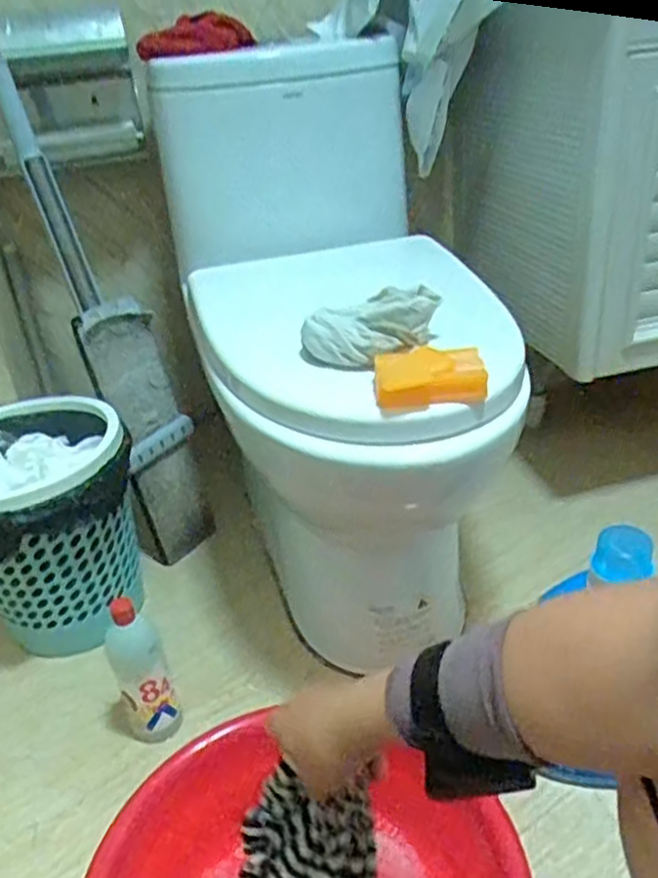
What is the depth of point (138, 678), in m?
0.82
